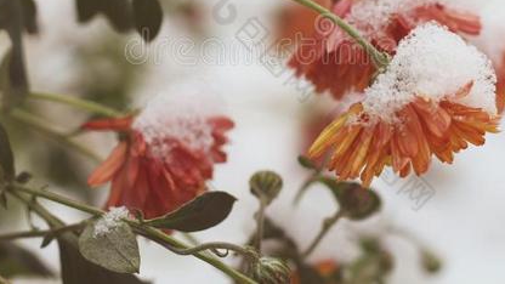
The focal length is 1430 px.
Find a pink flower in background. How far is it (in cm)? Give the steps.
Position in the image: (163, 152)
Endpoints: (106, 203), (219, 106)
Size in pixels = √((219 − 106)² + (203 − 106)²) = 149 px
Physical size ≈ 4.1 cm
Depth = focal length × physical size ÷ size in pixels = 1430 × 4.1 ÷ 149 = 39.3 cm
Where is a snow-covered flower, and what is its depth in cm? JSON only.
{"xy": [393, 12], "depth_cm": 37.4}
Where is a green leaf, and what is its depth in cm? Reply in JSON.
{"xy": [13, 24], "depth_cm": 41.2}
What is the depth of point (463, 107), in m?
0.344
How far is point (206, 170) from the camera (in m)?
0.391
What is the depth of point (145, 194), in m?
0.386
